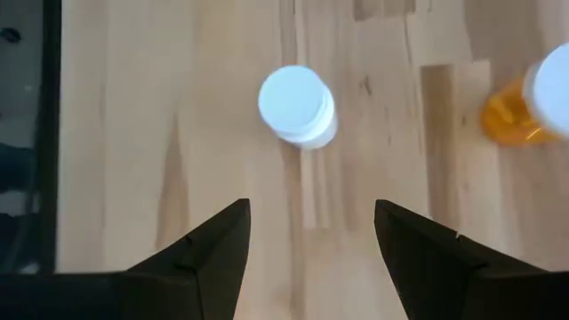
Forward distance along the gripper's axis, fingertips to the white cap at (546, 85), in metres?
Approximately 0.037 metres.

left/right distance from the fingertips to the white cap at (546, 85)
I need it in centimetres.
10.4 centimetres to the right.

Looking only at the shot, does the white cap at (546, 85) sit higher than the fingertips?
Yes.

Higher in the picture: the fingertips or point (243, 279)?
The fingertips.

